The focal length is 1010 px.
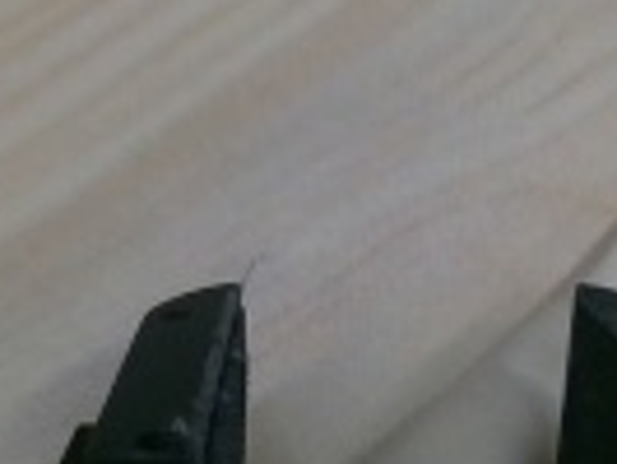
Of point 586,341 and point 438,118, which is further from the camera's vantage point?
point 438,118

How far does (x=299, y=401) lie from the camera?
4.62 inches

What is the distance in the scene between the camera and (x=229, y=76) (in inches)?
5.43

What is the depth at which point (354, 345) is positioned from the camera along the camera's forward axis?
12.0 cm

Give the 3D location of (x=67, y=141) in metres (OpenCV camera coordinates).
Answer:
(-0.032, -0.012, 0.134)

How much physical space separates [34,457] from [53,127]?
0.146 ft

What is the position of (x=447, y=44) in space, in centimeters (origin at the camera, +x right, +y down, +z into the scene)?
(1.9, -2.5, 14.0)

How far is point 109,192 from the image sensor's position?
0.428 ft

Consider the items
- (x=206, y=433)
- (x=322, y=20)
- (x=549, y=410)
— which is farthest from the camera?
(x=322, y=20)

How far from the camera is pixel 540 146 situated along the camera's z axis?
0.132 metres

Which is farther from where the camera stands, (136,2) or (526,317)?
(136,2)

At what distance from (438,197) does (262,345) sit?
30 millimetres

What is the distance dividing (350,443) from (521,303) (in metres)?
0.027

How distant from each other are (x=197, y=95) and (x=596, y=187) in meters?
0.054

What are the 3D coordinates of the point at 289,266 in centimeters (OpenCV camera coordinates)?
(-0.2, 0.4, 12.5)

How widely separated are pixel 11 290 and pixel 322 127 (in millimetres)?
45

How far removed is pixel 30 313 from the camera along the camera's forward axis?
0.123 meters

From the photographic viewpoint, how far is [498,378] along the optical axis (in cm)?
11.8

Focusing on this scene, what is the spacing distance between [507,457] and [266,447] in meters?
0.028

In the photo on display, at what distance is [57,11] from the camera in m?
0.143

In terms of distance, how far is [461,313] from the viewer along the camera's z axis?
122 millimetres

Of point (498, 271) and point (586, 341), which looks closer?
point (586, 341)

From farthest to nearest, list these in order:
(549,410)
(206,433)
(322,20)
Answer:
(322,20) → (549,410) → (206,433)
